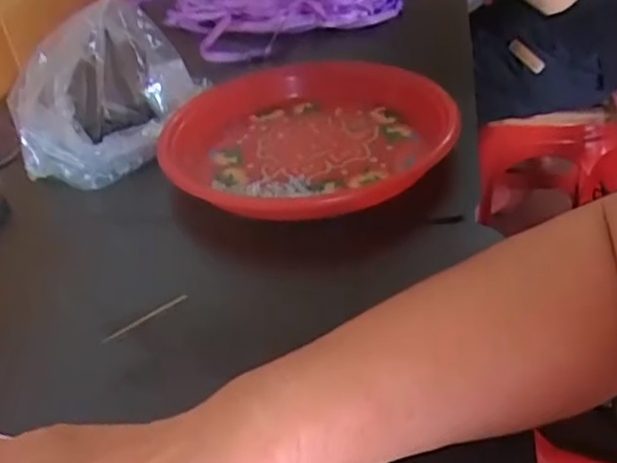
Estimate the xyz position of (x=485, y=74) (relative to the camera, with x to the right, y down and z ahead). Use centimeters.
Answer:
(30.3, -26.9, 113.2)

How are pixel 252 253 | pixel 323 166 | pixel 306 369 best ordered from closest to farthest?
pixel 306 369 → pixel 252 253 → pixel 323 166

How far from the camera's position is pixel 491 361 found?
0.282 meters

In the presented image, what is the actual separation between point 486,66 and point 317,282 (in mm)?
798

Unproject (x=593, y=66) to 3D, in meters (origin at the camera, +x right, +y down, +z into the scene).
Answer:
(0.480, -0.279, 1.111)

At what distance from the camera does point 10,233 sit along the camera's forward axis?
50.5 cm

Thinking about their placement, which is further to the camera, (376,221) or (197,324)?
(376,221)

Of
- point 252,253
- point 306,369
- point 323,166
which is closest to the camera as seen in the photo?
point 306,369

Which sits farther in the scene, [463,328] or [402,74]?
[402,74]

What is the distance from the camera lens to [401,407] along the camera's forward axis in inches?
10.66

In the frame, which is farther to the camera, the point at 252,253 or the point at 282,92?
the point at 282,92

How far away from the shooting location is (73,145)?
1.664 ft

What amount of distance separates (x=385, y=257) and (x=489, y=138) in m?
0.803

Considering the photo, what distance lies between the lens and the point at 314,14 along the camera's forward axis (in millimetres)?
769

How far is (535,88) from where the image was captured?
45.15 inches

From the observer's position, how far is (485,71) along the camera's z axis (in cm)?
113.1

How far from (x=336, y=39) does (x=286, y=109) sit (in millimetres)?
211

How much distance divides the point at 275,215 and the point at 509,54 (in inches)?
31.11

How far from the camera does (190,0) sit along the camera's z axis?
0.854m

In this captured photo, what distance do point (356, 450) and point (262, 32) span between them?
2.066 ft

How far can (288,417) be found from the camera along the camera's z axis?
0.248m

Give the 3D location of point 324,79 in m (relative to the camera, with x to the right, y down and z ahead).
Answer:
(0.015, -0.138, 0.604)

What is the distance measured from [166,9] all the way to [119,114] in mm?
282
